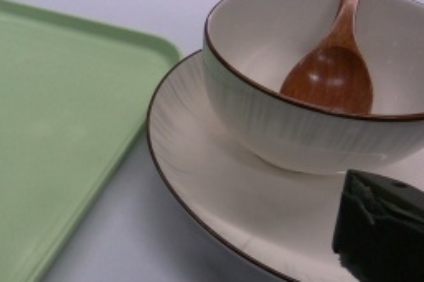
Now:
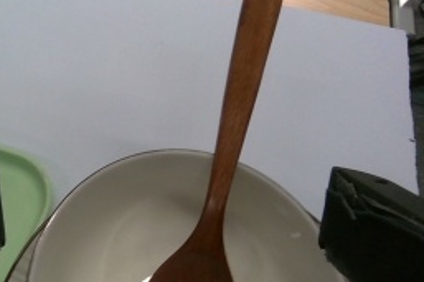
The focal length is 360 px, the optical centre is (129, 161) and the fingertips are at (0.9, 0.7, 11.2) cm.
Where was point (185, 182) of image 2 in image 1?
[313, 14]
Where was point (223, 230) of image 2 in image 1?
[353, 26]
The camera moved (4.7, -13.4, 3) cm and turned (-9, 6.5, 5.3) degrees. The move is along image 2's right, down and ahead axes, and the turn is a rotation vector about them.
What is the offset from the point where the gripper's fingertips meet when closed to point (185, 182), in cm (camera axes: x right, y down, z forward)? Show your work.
Same point in image 1: (313, 14)
Lens distortion: small
Without the rotation = (313, 14) rotated by (9, -6.5, -5.3) degrees = (260, -63)
Disparity in y = -63 - 182 = -245 px
Pixels from centre = -63 - 161 = -224 px
Depth = (focal length × move down - pixels from centre × move ahead) / disparity = (360 × (-13.4) - (-224) × 3) / (-245) = (-4824 - (-672)) / (-245) = -4152 / (-245) = 16.9 cm
Right of the camera = (x - centre x) × depth / focal length = (185 - 129) × 16.9 / 360 = 2.6 cm
Down from the camera = (y - centre y) × depth / focal length = (182 - 161) × 16.9 / 360 = 1.0 cm
From the fingertips = (right, down, depth) - fingertips = (2.6, 1.0, 16.9) - (0.9, 0.7, 11.2) = (1.7, 0.3, 5.7) cm
Would the fingertips close on that exact spot? no
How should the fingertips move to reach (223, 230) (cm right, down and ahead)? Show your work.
Same point in image 1: (353, 26)
Lens distortion: small
Without the rotation = (353, 26) rotated by (9, -6.5, -5.3) degrees = (299, -51)
Disparity in y = -51 - 230 = -281 px
Pixels from centre = -51 - 161 = -212 px
Depth = (focal length × move down - pixels from centre × move ahead) / disparity = (360 × (-13.4) - (-212) × 3) / (-281) = (-4824 - (-636)) / (-281) = -4188 / (-281) = 14.9 cm
Right of the camera = (x - centre x) × depth / focal length = (223 - 129) × 14.9 / 360 = 3.9 cm
Down from the camera = (y - centre y) × depth / focal length = (230 - 161) × 14.9 / 360 = 2.9 cm
From the fingertips = (right, down, depth) - fingertips = (3.9, 2.9, 14.9) - (0.9, 0.7, 11.2) = (3.0, 2.2, 3.7) cm
Would the fingertips close on that exact spot? no
